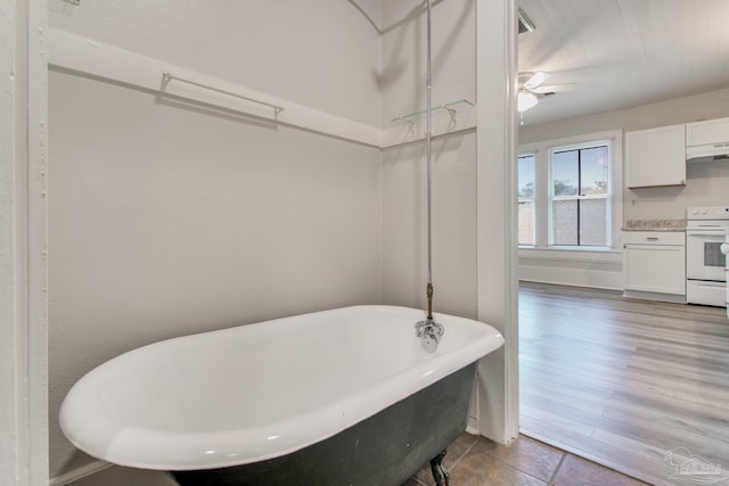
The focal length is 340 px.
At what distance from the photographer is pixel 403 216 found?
1.84 meters

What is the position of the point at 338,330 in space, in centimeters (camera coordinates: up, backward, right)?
(-38, -146, -11)

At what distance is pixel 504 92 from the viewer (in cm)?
139

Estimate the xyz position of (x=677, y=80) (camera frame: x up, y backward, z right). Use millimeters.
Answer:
(1769, -3686, 3395)

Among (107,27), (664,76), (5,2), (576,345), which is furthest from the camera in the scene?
(664,76)

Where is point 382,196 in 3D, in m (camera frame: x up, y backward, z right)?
(0.27, -1.94, 0.10)

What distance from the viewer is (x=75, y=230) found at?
1021 mm

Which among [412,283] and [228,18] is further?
[412,283]

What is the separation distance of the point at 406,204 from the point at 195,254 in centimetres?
105

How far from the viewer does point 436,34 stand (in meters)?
1.65

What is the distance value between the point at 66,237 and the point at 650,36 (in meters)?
4.12

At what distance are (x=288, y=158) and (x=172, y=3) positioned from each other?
2.16 ft

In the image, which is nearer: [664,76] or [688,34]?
[688,34]

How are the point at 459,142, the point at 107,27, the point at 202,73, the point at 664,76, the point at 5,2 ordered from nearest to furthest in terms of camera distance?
the point at 5,2 → the point at 107,27 → the point at 202,73 → the point at 459,142 → the point at 664,76

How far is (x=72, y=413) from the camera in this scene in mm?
613

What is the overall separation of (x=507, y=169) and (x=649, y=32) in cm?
263

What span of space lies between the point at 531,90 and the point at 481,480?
314cm

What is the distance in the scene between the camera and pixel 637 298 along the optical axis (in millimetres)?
4129

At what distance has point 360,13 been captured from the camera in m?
1.84

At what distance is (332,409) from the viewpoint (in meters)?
0.65

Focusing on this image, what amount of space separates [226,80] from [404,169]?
943 mm

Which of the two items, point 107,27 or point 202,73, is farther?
point 202,73

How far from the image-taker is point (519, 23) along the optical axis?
103 inches
